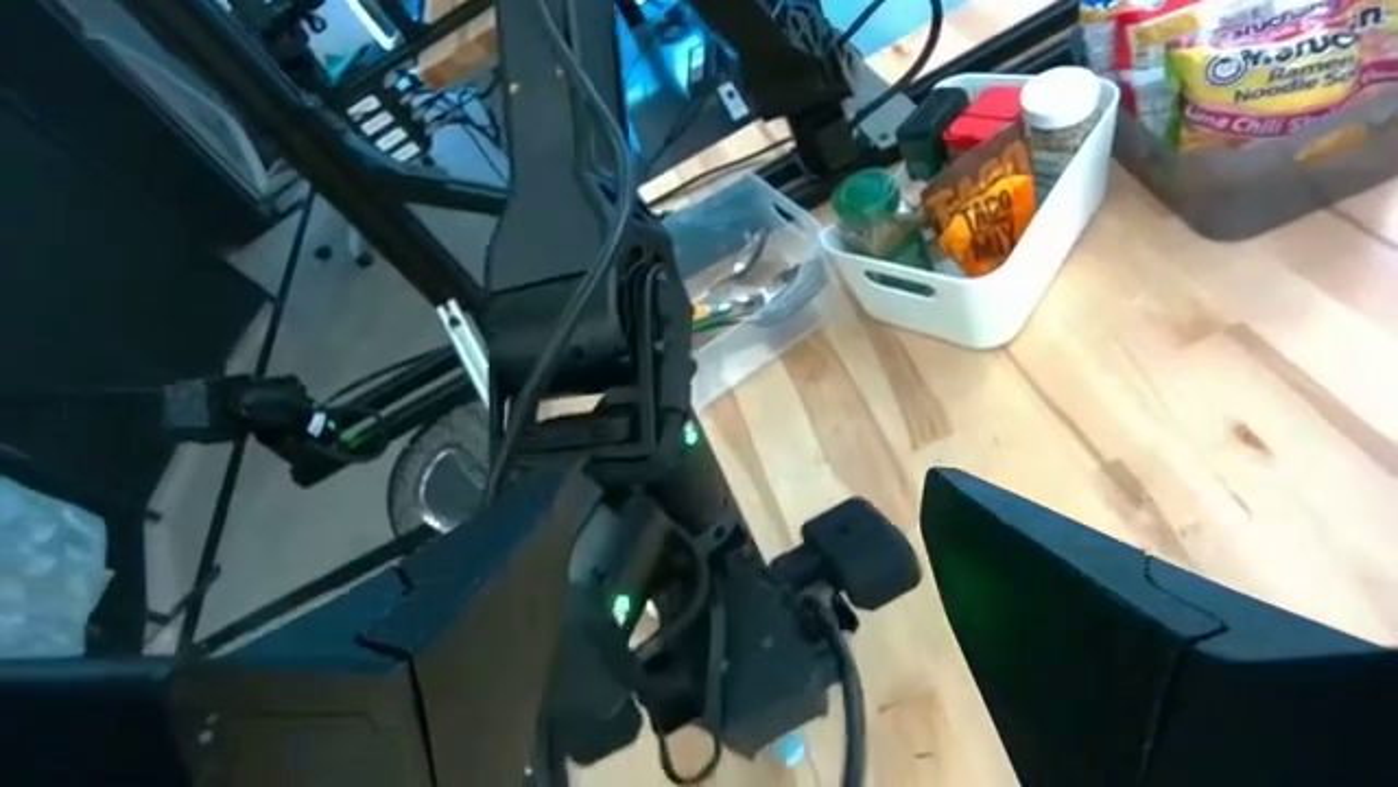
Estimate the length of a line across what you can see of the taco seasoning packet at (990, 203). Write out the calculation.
True span ≈ 6.9 cm
Opposite edges: (936, 237), (1031, 179)
Span in pixels = √((1031 − 936)² + (237 − 179)²) = 111 px
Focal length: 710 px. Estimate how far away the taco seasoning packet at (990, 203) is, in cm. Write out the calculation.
Depth = focal length × true span / span in pixels = 710 × 6.9 / 111 = 44.1 cm
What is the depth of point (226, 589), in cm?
212.5
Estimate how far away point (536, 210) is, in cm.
27.7
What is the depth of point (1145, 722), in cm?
6.3
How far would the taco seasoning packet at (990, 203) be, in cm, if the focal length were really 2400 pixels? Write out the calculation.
Depth = focal length × true span / span in pixels = 2400 × 6.9 / 111 = 149.2 cm
